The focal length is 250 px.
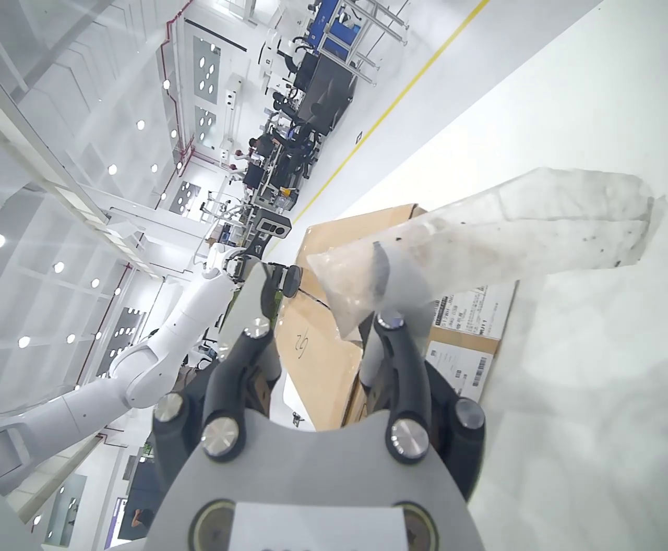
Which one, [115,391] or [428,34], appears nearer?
[115,391]

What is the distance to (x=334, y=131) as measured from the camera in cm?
411.6

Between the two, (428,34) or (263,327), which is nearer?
(263,327)

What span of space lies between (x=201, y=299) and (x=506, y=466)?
0.54 metres

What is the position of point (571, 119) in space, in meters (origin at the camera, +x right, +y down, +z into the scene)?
(0.275, -0.161, 0.245)

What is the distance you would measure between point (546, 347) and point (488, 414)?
0.10 meters

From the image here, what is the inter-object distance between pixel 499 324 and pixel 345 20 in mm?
4153

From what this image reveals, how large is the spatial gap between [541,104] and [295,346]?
0.47 metres

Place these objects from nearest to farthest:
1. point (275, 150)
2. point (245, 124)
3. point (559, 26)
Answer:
point (559, 26)
point (275, 150)
point (245, 124)

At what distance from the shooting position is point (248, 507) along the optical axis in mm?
43

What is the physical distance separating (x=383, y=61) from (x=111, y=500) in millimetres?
8681

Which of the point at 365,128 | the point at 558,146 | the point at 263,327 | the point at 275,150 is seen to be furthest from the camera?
the point at 275,150

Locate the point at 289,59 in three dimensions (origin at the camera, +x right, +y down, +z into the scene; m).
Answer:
(-0.522, -3.030, 3.508)

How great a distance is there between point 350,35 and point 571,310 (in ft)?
13.17

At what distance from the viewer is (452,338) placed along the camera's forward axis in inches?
9.63

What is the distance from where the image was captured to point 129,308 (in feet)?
19.28

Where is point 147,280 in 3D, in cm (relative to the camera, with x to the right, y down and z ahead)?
(-445.8, 41.4, 609.6)

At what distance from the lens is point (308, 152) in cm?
469.6

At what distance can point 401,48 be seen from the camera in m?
2.63

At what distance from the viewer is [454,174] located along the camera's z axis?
399 millimetres

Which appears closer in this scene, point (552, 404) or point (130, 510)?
point (552, 404)

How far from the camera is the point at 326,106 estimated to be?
3906 millimetres

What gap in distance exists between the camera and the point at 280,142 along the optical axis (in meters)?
4.60
